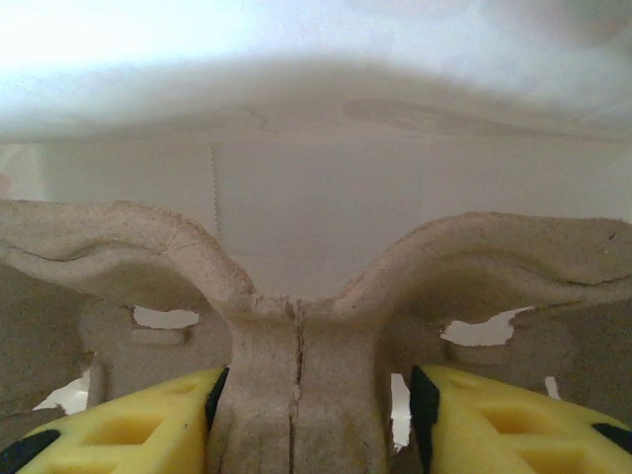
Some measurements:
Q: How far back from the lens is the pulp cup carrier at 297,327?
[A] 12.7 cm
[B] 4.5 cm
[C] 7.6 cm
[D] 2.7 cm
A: C
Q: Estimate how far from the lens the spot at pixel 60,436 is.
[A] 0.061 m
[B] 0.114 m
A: A
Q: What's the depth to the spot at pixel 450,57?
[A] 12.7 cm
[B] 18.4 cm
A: A
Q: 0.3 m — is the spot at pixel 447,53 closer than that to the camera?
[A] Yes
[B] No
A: A
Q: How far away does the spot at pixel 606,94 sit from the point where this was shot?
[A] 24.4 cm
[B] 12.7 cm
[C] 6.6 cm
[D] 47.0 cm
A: B
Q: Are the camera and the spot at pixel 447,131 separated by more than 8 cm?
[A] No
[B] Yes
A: B
